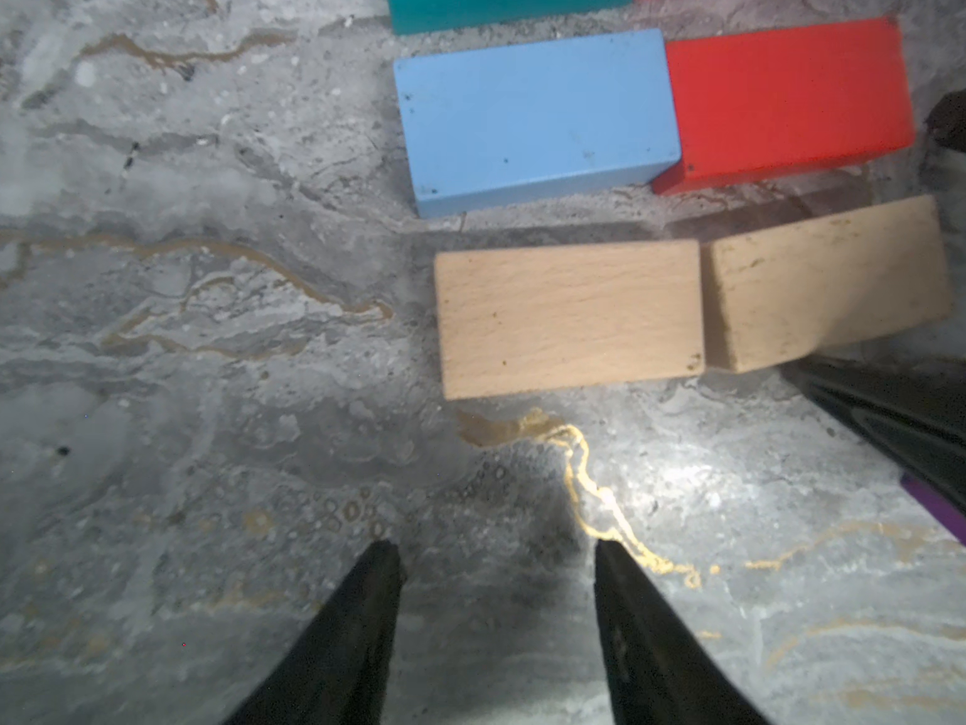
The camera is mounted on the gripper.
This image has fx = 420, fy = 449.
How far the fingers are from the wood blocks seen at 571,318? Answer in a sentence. Measured from the fingertips, the wood blocks seen at 571,318 are 55 millimeters away.
